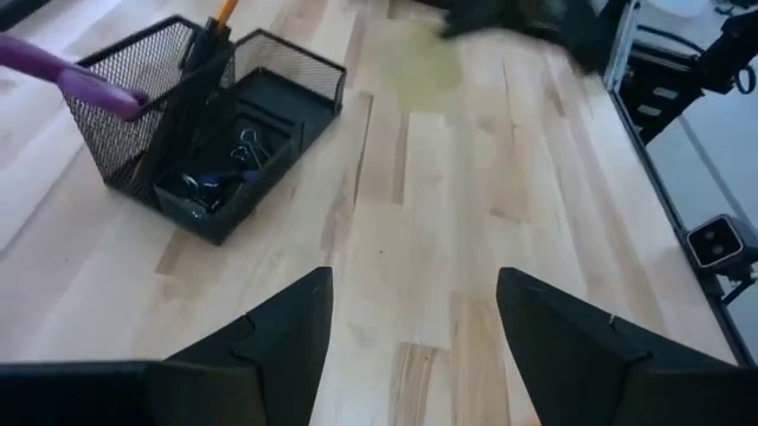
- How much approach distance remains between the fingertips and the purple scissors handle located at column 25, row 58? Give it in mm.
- Approx. 143mm.
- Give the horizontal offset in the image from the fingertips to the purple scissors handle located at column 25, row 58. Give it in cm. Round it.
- About 22cm left, I think.
